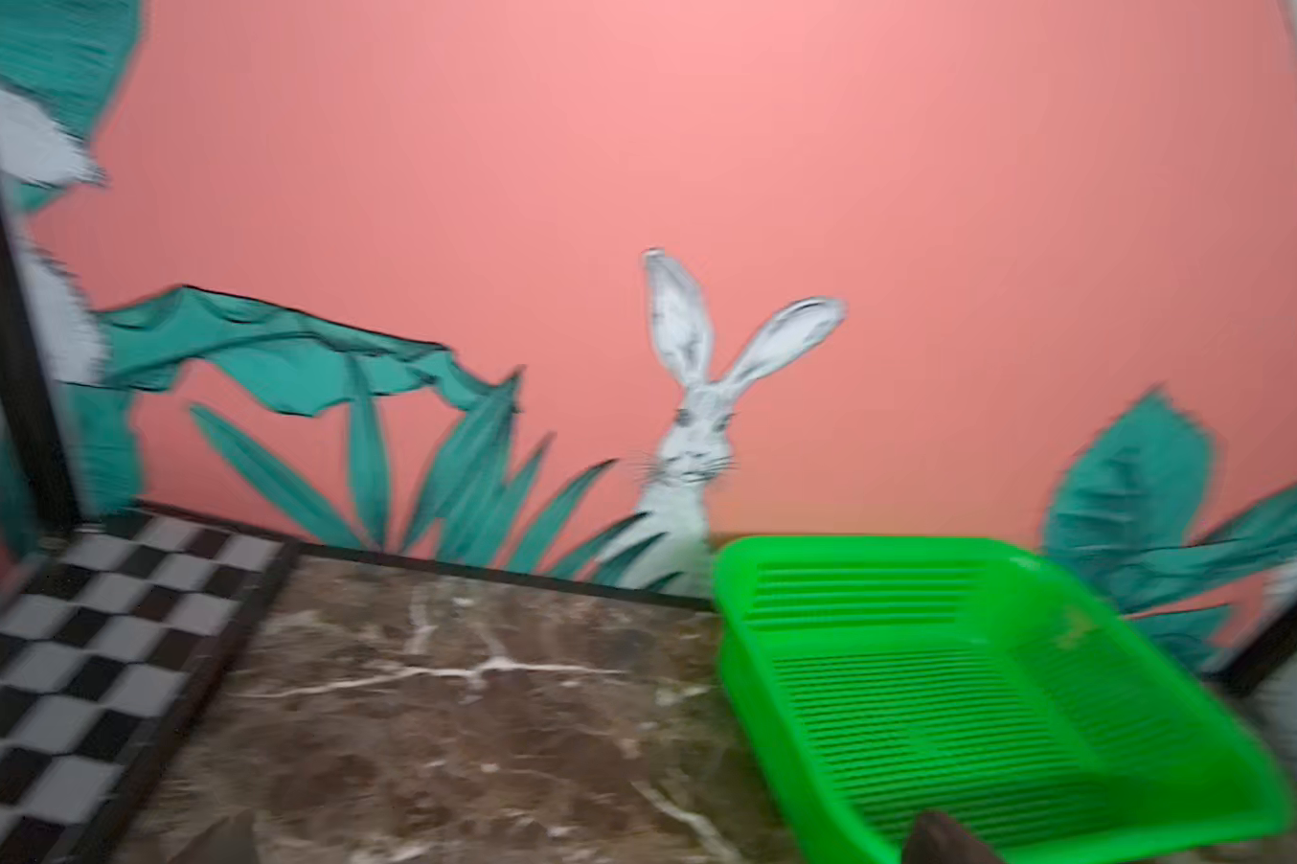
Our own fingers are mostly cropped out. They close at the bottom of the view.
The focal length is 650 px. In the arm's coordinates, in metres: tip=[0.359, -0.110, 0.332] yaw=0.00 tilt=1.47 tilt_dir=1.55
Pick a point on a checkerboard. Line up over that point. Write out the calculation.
Checkerboard: pixel (69, 697)
Going straight down, the gripper lands: below the image
Offset right in the image ≈ -0.243 m
Offset up in the image ≈ 0.209 m
Image right, in the arm's axes = (cos(yaw), sin(yaw)) = (cos(0.00), sin(0.00)) = (1.000, 0.000)
Image up, in the arm's axes = (-sin(yaw), cos(yaw)) = (0.000, 1.000)
Move = offset right × image right + offset up × image up = -0.243 × (1.000, 0.000) + 0.209 × (0.000, 1.000) = (-0.243, 0.209) m
Target = tip + move = (0.359, -0.110) + (-0.243, 0.209) = (0.116, 0.099) m
Distance to move = √((-0.243)² + 0.209²) = 0.321 m
Lined up before moving (within 0.02 m)? 0.321 ≥ 0.02, so no
